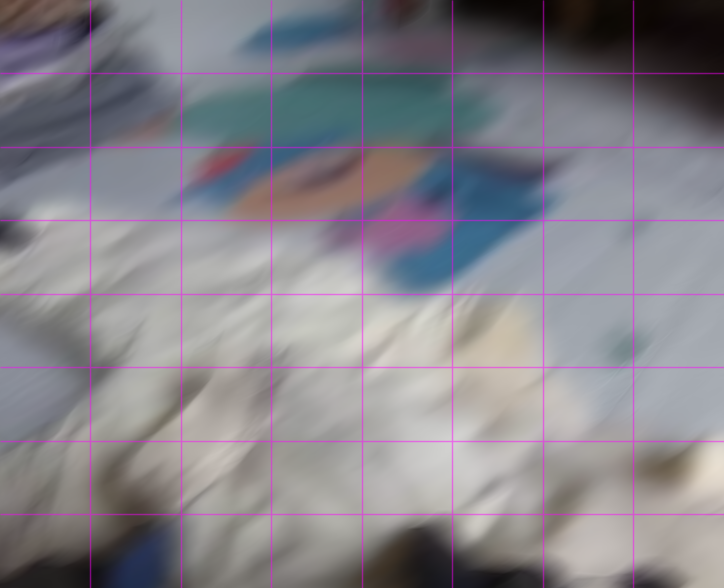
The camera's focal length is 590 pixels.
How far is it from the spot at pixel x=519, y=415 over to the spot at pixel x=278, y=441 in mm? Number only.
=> 108
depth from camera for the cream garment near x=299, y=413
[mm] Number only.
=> 181
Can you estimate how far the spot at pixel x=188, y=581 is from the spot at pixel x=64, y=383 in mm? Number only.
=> 143
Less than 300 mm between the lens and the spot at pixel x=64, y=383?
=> yes
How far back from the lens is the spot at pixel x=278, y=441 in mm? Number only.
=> 174
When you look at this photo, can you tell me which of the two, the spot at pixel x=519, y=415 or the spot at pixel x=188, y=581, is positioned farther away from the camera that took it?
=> spot at pixel x=519, y=415
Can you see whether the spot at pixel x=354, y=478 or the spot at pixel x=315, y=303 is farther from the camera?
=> spot at pixel x=315, y=303
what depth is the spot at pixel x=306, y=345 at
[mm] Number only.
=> 253
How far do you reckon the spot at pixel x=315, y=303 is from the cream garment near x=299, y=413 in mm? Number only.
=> 102
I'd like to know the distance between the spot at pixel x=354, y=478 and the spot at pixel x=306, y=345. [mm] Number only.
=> 101
